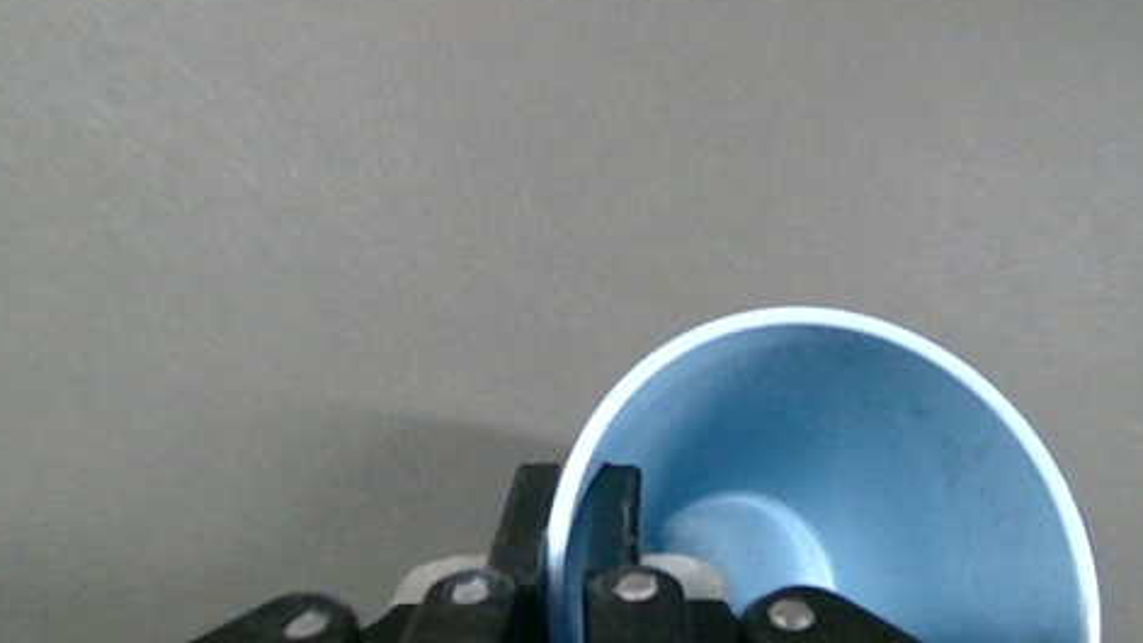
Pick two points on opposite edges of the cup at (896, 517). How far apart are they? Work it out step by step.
Actual size: about 8.4 cm
Edges: (555, 511), (1083, 521)
Size in pixels = sqrt((1083 - 555)^2 + (521 - 511)^2) = 528 px
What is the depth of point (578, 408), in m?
0.26
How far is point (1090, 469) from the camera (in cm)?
27.3
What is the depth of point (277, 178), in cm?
25.7
